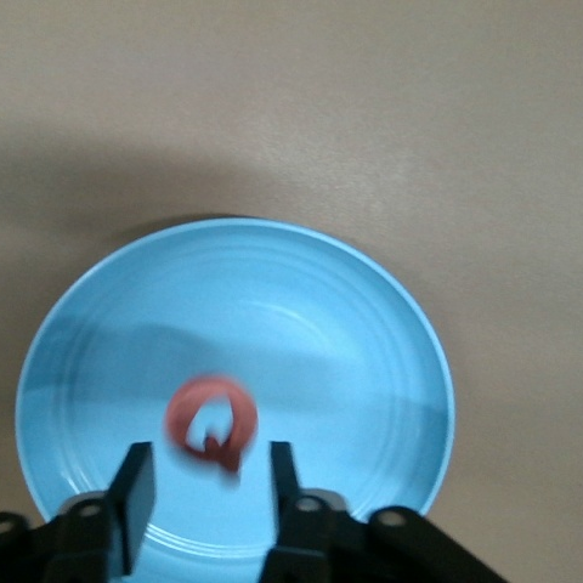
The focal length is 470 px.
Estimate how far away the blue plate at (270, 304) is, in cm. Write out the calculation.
True size ≈ 19.1 cm
Edge pixels: (26, 478), (425, 318)
Size in the image = √((425 − 26)² + (478 − 318)²) = 430 px
Distance from the camera = focal length × true size / size in the image = 470 × 19.1 / 430 = 20.9 cm
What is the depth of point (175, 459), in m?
0.234
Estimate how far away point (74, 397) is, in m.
0.222
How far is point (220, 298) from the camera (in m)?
0.218
